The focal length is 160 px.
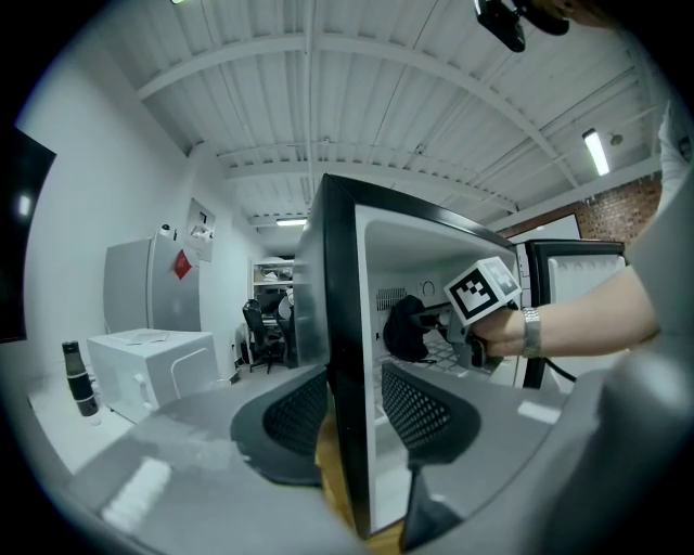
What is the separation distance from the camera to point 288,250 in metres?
3.883

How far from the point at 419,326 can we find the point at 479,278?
15.1 cm

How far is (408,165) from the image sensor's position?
2.029 meters

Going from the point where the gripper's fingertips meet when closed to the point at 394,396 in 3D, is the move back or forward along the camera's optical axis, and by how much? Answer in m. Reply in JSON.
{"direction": "back", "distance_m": 0.023}

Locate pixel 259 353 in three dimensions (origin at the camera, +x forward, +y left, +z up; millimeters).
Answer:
(2333, 1531, -1178)

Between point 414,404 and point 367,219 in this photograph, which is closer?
point 414,404

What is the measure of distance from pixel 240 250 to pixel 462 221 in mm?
3293

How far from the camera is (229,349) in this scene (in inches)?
78.30

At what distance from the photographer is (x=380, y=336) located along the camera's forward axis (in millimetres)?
343

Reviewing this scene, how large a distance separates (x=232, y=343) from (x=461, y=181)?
4591 millimetres

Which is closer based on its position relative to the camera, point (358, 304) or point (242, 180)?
point (358, 304)

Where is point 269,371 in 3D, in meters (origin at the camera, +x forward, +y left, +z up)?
(2.239, 1.332, -1.418)

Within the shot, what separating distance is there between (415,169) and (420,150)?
15.90 inches

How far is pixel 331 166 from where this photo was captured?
1.936 m

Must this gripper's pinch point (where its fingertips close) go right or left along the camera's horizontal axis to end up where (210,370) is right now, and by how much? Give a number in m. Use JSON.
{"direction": "left", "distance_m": 0.502}

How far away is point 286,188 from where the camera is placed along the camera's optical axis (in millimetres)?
2425

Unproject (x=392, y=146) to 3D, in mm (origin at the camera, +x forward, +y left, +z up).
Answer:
(1702, -485, 1716)

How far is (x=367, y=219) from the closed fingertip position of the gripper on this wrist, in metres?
0.097

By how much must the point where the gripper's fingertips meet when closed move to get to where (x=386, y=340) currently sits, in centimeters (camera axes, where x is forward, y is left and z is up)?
(22.7, -6.3, -7.4)

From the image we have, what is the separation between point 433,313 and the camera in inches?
10.34

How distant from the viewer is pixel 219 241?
1.799m

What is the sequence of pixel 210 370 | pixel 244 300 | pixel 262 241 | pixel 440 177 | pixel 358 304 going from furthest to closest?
pixel 262 241, pixel 244 300, pixel 440 177, pixel 210 370, pixel 358 304

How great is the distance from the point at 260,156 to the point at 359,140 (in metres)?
1.288

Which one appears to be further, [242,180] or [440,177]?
[440,177]

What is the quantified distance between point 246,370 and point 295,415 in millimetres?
3026

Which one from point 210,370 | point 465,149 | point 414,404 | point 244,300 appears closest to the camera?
point 414,404

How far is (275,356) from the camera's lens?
244.3 cm
